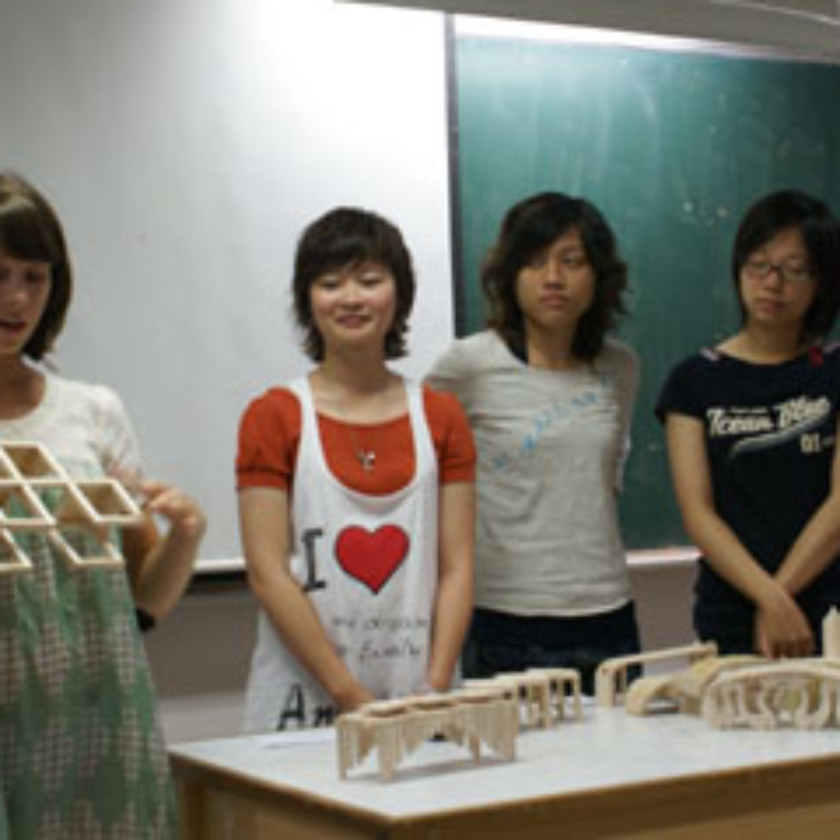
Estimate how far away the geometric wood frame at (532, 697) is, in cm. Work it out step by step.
Edges: (464, 688), (578, 673)
Physical size ≈ 18.1 cm
Size in pixels = sqrt((578 - 464)^2 + (688 - 673)^2) = 115 px
Focal length ≈ 1970 px
Distance from the camera = focal length * physical size / size in pixels = 1970 * 18.1 / 115 = 310.1 cm
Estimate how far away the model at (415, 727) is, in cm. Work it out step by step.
Edges: (335, 745), (517, 719)
Physical size ≈ 25.2 cm
Size in pixels = sqrt((517 - 335)^2 + (745 - 719)^2) = 184 px
Distance from the camera = focal length * physical size / size in pixels = 1970 * 25.2 / 184 = 269.8 cm
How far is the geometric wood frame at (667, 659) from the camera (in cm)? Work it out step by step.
Edges: (594, 703), (712, 644)
Physical size ≈ 22.8 cm
Size in pixels = sqrt((712 - 594)^2 + (703 - 644)^2) = 132 px
Distance from the camera = focal length * physical size / size in pixels = 1970 * 22.8 / 132 = 340.3 cm
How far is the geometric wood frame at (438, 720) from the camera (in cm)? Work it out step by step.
Edges: (335, 745), (519, 718)
Physical size ≈ 25.4 cm
Size in pixels = sqrt((519 - 335)^2 + (745 - 718)^2) = 186 px
Distance from the camera = focal length * physical size / size in pixels = 1970 * 25.4 / 186 = 269.0 cm
